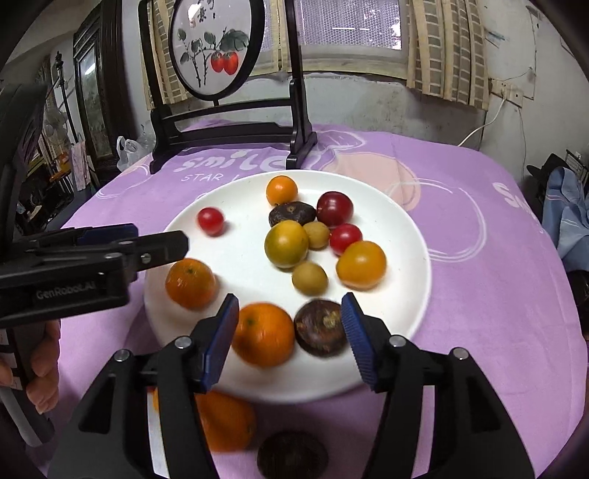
**hey which is further back, the purple cloth at (479, 258) or the dark wooden screen stand at (228, 129)
(a) the dark wooden screen stand
(b) the purple cloth**
(a)

**Find the distance between the point at (369, 141) and the camera.
(a) 39.0 cm
(b) 23.9 cm**
(a)

**What is the distance between the camera and the point at (198, 272)?
(a) 16.9 cm
(b) 33.3 cm
(c) 8.6 cm**
(a)

**Could you check which is nearer to the camera, the point at (416, 86) or the point at (454, 240)?
(a) the point at (416, 86)
(b) the point at (454, 240)**
(b)

**Please verify whether the lens is less than 68 cm from the point at (144, 203).
(a) Yes
(b) No**
(a)

